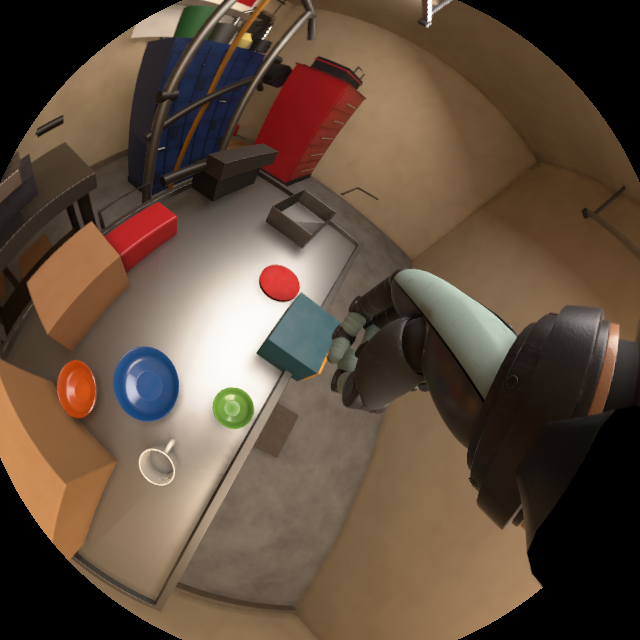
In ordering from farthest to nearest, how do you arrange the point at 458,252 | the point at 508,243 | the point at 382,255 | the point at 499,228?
the point at 382,255 → the point at 458,252 → the point at 499,228 → the point at 508,243

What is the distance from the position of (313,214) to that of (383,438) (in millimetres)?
1758

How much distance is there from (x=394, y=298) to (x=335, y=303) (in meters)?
1.924

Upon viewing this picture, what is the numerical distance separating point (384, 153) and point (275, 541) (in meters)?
4.487

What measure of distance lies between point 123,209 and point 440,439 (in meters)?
3.308

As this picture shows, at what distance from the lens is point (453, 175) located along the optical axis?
2.133m

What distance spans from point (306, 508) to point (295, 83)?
4.078 metres

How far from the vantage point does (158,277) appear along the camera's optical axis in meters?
0.505

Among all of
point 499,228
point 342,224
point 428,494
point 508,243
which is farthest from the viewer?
point 342,224

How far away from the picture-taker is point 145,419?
320 mm

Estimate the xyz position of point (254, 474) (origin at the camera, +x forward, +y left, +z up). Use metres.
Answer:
(1.051, 0.422, -0.995)

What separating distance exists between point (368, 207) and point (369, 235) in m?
0.605

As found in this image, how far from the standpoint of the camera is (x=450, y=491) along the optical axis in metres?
0.752

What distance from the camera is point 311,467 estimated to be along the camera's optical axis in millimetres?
1248

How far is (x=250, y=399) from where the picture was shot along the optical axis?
0.484 meters

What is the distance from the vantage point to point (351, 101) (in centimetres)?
155.9

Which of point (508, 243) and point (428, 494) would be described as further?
point (508, 243)

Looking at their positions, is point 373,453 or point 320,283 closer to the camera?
point 320,283

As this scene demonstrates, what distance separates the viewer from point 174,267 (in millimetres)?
545

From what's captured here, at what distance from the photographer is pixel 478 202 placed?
221.4cm

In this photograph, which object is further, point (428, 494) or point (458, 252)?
point (458, 252)

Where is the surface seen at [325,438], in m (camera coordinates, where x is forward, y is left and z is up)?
(1.402, -0.041, -0.887)

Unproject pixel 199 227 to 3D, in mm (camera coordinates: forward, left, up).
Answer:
(646, 453, 348)
